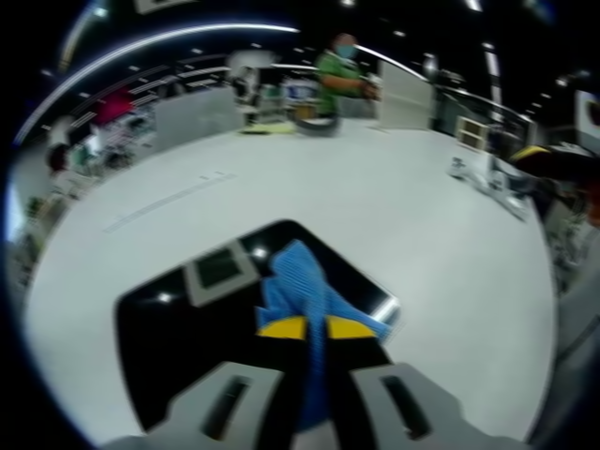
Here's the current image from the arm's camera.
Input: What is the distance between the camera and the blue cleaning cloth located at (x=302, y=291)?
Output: 11 cm
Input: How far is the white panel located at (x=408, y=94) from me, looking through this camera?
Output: 83 cm
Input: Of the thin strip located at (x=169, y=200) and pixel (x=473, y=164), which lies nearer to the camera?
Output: the thin strip located at (x=169, y=200)
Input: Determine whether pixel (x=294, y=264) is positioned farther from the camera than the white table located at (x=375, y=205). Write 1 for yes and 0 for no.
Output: 0
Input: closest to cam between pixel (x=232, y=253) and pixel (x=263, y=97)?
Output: pixel (x=232, y=253)
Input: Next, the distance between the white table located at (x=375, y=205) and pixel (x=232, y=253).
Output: 19 cm
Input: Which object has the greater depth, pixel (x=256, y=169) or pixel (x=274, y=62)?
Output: pixel (x=274, y=62)
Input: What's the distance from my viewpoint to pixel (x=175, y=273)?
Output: 16 cm
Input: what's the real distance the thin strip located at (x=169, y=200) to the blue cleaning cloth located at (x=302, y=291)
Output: 32 cm
